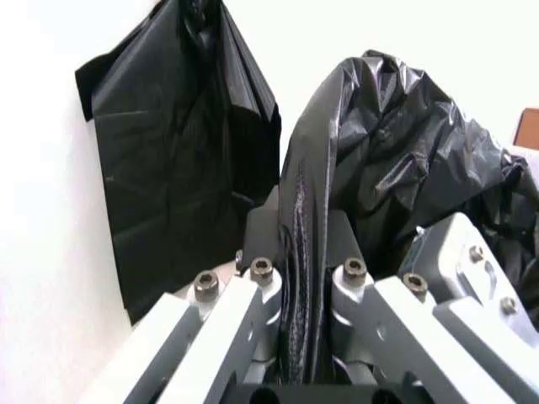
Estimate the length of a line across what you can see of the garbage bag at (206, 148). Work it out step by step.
Physical span ~ 24.7 cm
Edges: (102, 171), (278, 133)
Span in pixels = sqrt((278 - 102)**2 + (171 - 133)**2) = 180 px
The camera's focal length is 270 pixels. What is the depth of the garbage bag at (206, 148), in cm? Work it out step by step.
Distance from the camera = focal length * physical span / span in pixels = 270 * 24.7 / 180 = 37.0 cm
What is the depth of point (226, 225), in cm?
51.3
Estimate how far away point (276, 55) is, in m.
0.50
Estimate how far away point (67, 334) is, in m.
0.41
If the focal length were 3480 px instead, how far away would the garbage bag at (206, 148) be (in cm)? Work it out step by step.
Distance from the camera = focal length * physical span / span in pixels = 3480 * 24.7 / 180 = 477.5 cm
